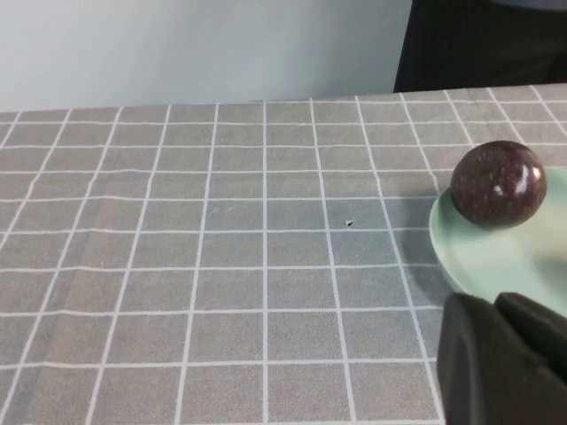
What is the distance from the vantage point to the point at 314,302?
369 millimetres

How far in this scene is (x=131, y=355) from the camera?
1.103 feet

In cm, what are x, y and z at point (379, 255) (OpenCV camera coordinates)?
(7.4, 2.3, 40.3)

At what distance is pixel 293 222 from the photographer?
431 millimetres

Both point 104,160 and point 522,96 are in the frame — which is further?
point 522,96

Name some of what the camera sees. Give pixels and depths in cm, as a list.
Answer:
- red fruit (497, 184): 39.1 cm

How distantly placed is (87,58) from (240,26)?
0.230 m

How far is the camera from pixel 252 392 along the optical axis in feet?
1.040

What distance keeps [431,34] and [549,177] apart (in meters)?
0.286

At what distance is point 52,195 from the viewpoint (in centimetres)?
45.6

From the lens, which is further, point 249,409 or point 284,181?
point 284,181

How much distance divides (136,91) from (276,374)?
2.087 feet

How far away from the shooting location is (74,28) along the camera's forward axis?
0.764 m

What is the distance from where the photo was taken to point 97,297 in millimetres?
372

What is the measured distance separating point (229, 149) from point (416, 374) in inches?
10.91

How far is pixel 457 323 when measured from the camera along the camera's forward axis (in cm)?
9.7

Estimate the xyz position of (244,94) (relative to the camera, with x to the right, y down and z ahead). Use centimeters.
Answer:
(-5.9, -21.3, 87.9)

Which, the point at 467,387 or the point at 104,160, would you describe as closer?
the point at 467,387
